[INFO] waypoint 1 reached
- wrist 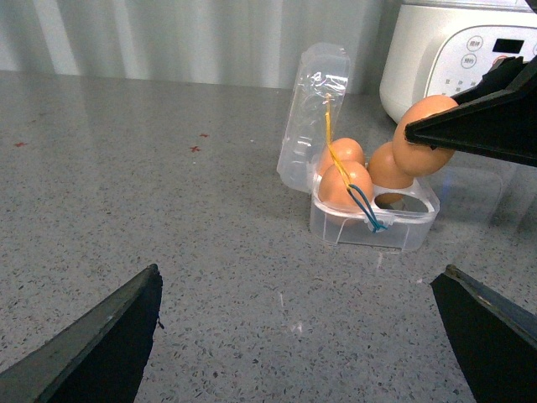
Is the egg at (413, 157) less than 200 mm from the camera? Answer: Nope
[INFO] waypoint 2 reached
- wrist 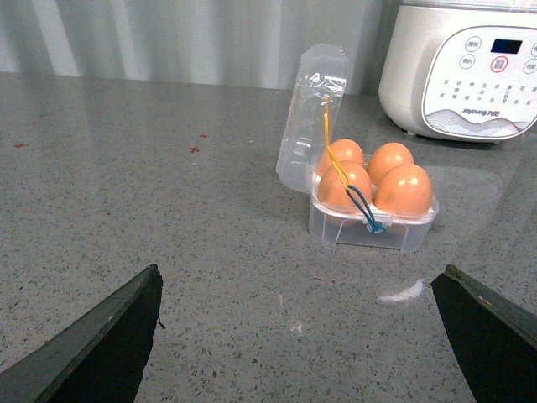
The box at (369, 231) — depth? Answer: Its depth is about 256 mm.
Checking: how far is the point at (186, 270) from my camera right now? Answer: Depth: 236 mm.
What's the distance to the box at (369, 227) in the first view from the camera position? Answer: Approximately 247 mm.
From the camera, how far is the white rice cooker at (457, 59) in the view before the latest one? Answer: It's 401 mm away.
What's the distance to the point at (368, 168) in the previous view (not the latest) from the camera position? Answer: That's 302 mm.
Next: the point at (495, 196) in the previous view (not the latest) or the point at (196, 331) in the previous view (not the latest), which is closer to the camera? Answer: The point at (196, 331) in the previous view (not the latest) is nearer.
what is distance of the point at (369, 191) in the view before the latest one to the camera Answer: 251 mm from the camera.
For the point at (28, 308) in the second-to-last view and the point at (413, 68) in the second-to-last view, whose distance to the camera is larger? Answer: The more distant is the point at (413, 68) in the second-to-last view.
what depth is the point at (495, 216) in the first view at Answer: The point at (495, 216) in the first view sits about 318 mm away.
